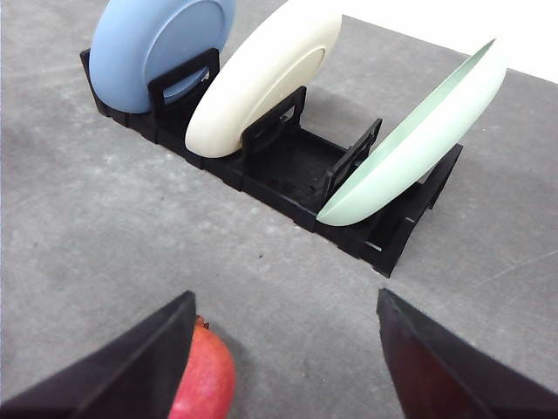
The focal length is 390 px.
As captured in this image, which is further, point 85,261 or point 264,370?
point 85,261

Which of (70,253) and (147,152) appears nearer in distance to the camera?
(70,253)

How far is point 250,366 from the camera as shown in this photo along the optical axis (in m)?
0.301

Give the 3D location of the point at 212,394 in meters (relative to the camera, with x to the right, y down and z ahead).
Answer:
(-0.043, 0.108, 0.230)

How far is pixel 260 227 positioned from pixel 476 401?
0.325m

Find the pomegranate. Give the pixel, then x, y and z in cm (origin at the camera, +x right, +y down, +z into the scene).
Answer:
[203, 377], at (-4.8, 9.8, 23.0)

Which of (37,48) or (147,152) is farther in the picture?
(37,48)

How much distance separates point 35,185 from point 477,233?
0.453 m

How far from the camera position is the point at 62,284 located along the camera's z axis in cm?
33.5

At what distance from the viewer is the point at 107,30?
13.79 inches

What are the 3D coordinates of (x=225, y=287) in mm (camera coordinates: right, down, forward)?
(-53, 69, 343)

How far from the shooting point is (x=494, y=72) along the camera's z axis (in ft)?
0.838

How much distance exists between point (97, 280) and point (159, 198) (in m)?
0.103

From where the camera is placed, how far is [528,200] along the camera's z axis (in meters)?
0.437

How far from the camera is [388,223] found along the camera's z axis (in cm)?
34.8

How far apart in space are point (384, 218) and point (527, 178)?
9.09 inches

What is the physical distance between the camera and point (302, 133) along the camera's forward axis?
463 millimetres

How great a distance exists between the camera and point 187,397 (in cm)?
22.1
